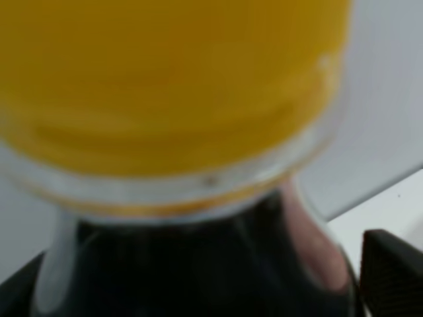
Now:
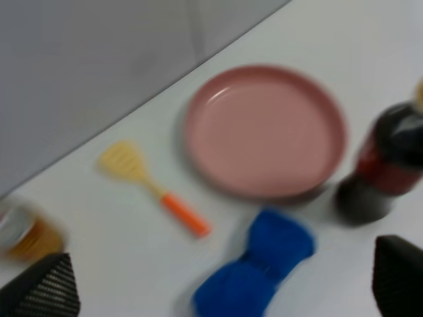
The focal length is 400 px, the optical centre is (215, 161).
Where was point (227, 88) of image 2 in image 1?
out of view
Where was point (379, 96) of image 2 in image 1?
out of view
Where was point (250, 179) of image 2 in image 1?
out of view
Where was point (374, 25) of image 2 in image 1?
out of view
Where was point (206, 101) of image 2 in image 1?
out of view
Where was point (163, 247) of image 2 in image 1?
out of view
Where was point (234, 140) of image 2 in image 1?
out of view
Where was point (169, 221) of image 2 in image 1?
out of view
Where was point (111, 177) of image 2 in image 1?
out of view
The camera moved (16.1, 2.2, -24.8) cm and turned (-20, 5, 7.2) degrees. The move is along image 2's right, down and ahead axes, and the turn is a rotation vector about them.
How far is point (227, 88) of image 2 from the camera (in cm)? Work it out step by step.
Same point in image 1: out of view, so can't triangulate
Depth by eye ≈ 63.3 cm
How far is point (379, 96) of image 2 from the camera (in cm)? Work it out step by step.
Same point in image 1: out of view, so can't triangulate
Depth by eye ≈ 65.0 cm
